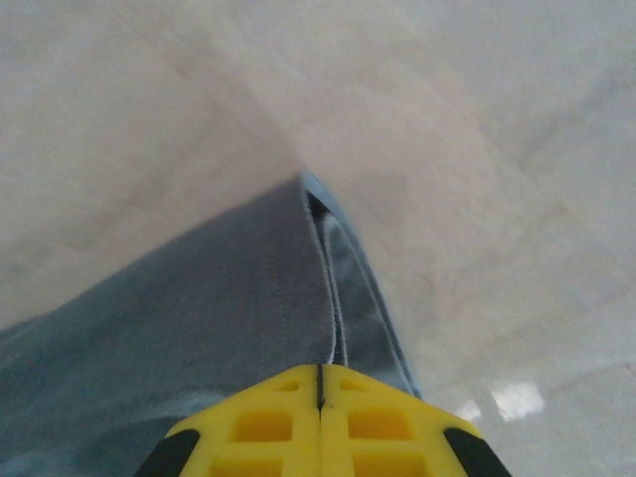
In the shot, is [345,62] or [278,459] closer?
[278,459]

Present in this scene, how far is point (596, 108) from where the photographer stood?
140mm

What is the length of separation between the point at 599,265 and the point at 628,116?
0.054m

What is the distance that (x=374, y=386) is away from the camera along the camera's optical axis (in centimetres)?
7.8

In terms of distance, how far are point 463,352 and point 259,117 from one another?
124mm

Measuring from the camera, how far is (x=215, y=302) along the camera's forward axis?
0.155 m

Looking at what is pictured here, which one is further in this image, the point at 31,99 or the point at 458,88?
the point at 31,99

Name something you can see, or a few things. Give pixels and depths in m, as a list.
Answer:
- cloth [199, 308]: 0.157 m

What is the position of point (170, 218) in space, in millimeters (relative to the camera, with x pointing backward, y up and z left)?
(-166, 9, 61)

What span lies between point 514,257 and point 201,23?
6.08 inches

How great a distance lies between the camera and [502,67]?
0.143 meters

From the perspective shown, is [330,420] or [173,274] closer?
[330,420]

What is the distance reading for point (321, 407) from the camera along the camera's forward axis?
69 millimetres

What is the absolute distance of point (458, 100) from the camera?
0.479 ft

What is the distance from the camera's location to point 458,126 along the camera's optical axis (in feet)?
0.481

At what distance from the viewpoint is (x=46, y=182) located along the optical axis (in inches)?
6.79

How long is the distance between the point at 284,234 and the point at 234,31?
8.4cm

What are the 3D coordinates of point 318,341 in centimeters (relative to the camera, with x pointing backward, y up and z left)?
(-13.6, -3.5, -0.2)
